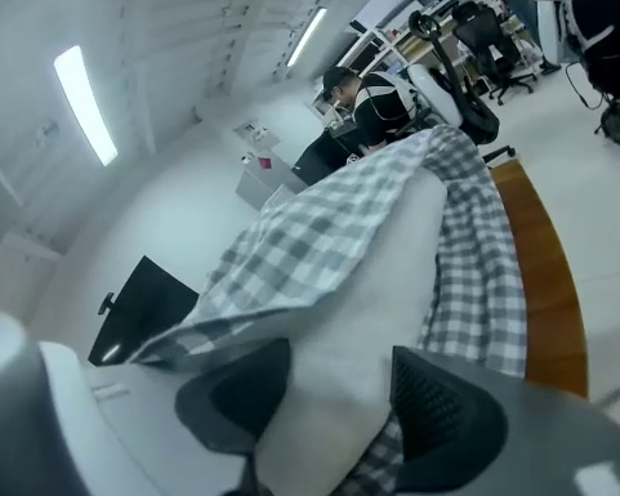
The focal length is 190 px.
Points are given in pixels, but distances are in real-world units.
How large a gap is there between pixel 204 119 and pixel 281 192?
1950mm

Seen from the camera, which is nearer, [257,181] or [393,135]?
[393,135]

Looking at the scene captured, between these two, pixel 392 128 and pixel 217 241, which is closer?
pixel 392 128

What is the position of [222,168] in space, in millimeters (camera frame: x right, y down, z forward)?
(-1131, -1000, 2364)

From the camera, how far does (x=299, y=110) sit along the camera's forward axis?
3.117m

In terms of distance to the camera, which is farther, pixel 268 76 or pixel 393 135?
pixel 268 76

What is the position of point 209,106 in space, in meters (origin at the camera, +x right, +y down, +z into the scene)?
(-1.534, -2.042, 2.427)

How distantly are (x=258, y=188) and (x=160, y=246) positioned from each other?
125.8 cm

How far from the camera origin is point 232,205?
7.695ft

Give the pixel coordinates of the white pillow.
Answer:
[364,290]

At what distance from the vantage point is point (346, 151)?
1638 mm

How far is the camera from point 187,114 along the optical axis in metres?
2.308

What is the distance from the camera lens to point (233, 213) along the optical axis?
2.340 meters

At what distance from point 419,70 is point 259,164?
5.878 ft

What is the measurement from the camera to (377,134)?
921 millimetres

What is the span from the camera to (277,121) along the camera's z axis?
9.296 feet

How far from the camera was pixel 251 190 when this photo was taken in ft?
7.156

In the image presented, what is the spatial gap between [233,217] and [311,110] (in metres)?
2.521
